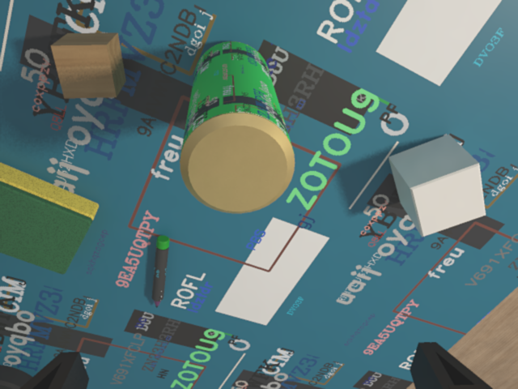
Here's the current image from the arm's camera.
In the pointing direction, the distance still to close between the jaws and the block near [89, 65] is 8 in.
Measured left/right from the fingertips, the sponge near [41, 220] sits 6 in to the left.
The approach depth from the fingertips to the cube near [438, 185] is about 7 in.
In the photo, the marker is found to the left of the gripper.
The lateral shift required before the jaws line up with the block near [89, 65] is 4 in to the left.
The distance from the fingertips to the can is 4 in.
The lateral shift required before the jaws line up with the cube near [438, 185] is 5 in to the right.
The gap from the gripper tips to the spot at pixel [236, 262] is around 11 in.
